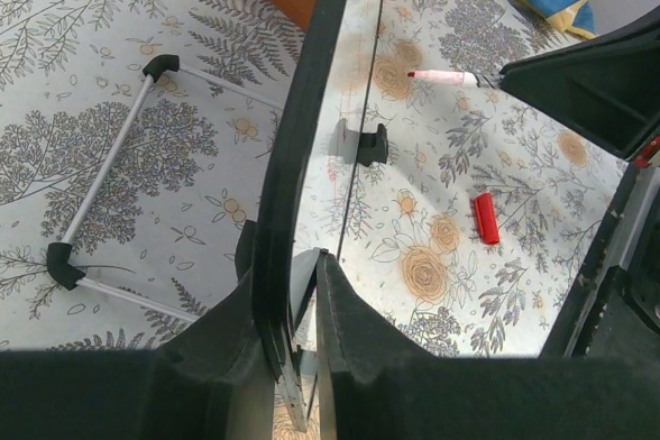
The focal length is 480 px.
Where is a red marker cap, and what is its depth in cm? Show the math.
Location: (485, 216)
Edge pixels: (481, 195), (490, 243)
Apparent size = sqrt((490 - 481)**2 + (243 - 195)**2) = 49 px
Physical size ~ 3.9 cm
Depth = focal length * physical size / apparent size = 480 * 3.9 / 49 = 38.2 cm
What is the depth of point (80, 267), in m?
0.246
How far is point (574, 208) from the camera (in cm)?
44.8
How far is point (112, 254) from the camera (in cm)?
25.5
